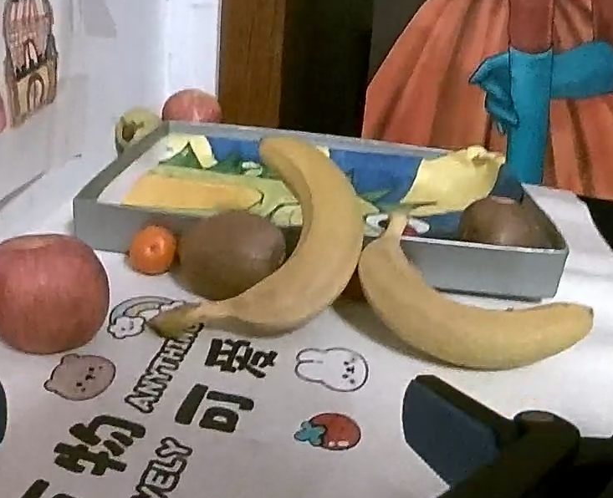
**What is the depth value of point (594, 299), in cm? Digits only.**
42.7

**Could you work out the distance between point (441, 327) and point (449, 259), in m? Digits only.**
0.086

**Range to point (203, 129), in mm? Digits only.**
632

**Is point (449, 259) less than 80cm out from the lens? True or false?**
true

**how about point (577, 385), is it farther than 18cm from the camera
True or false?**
true

